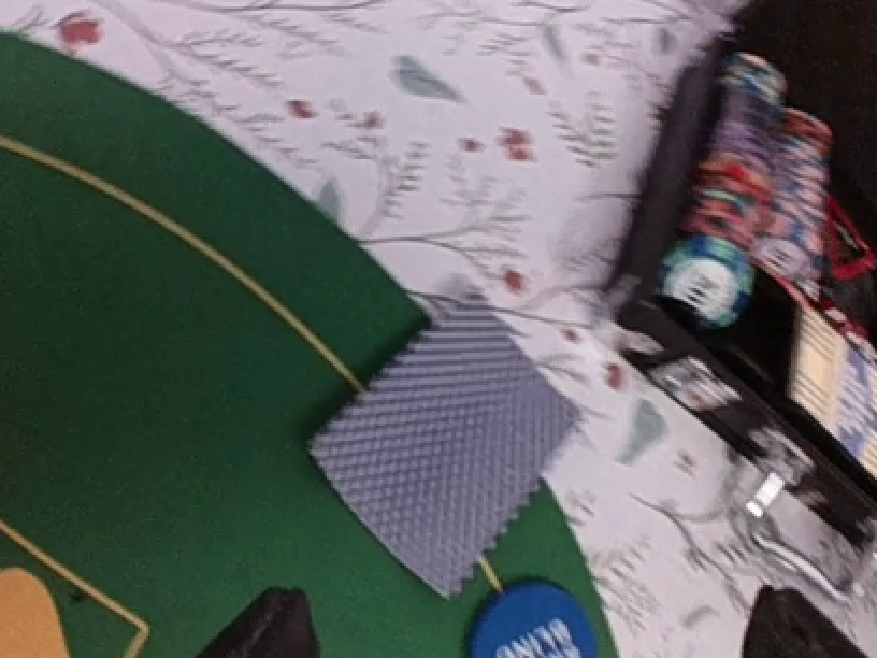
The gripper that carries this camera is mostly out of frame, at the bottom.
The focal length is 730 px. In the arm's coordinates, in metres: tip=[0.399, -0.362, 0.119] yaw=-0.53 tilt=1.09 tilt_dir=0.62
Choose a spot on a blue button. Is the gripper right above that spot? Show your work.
Blue button: pixel (532, 654)
Spot straight below the gripper: (273, 609)
Error right in the picture ~ 0.081 m
Error up in the picture ~ -0.010 m
Picture right, in the arm's axes = (cos(yaw), sin(yaw)) = (cos(-0.53), sin(-0.53)) = (0.863, -0.506)
Picture up, in the arm's axes = (-sin(yaw), cos(yaw)) = (0.506, 0.863)
Move = error right * picture right + error up * picture up = 0.081 * (0.863, -0.506) + (-0.010) * (0.506, 0.863) = (0.065, -0.050) m
Target = tip + move = (0.399, -0.362) + (0.065, -0.050) = (0.464, -0.412) m
Distance to move = sqrt(0.065**2 + (-0.050)**2) = 0.082 m
Lined up (within 0.02 m)? 0.082 >= 0.02, so no
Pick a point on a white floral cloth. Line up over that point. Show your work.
White floral cloth: pixel (422, 18)
Spot straight below the gripper: (273, 609)
Error right in the picture ~ 0.025 m
Error up in the picture ~ 0.224 m
Picture right, in the arm's axes = (cos(yaw), sin(yaw)) = (cos(-0.53), sin(-0.53)) = (0.863, -0.506)
Picture up, in the arm's axes = (-sin(yaw), cos(yaw)) = (0.506, 0.863)
Move = error right * picture right + error up * picture up = 0.025 * (0.863, -0.506) + 0.224 * (0.506, 0.863) = (0.135, 0.181) m
Target = tip + move = (0.399, -0.362) + (0.135, 0.181) = (0.534, -0.181) m
Distance to move = sqrt(0.135**2 + 0.181**2) = 0.226 m
Lined up to begin with (within 0.02 m)? 0.226 >= 0.02, so no
